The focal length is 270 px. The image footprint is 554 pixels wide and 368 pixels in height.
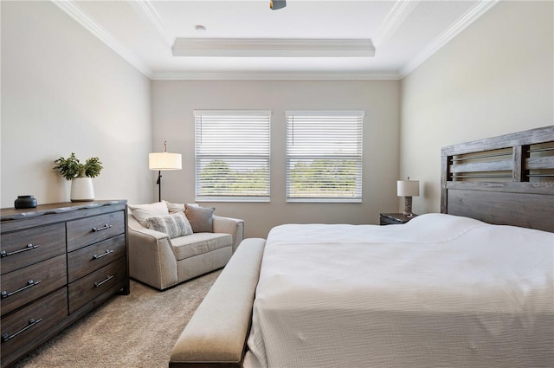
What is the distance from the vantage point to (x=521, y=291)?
114cm

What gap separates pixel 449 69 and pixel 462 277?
2.63m

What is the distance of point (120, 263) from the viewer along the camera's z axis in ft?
8.29

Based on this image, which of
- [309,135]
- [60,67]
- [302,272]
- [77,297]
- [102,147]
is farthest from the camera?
[309,135]

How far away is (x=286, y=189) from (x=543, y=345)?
10.9 ft

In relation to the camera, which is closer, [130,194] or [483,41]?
[483,41]

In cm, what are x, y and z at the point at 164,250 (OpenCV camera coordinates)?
(-113, 67, 268)

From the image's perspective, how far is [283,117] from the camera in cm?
417

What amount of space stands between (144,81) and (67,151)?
1.90 meters

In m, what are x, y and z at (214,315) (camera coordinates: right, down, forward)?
(-0.28, 0.60, 1.21)

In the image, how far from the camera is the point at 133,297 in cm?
254

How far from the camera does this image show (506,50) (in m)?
2.23

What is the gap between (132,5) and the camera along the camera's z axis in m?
2.55

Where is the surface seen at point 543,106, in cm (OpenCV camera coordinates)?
(192, -56, 192)

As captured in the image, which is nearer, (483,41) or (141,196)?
(483,41)

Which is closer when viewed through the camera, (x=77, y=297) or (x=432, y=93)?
(x=77, y=297)

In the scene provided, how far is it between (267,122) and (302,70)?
92cm

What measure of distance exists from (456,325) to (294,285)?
0.66 meters

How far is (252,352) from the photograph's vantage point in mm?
1102

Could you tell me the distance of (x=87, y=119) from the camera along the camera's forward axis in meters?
2.75

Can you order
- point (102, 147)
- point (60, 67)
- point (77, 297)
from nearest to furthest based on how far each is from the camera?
point (77, 297) < point (60, 67) < point (102, 147)

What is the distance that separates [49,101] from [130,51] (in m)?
1.51

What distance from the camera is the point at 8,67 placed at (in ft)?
6.31
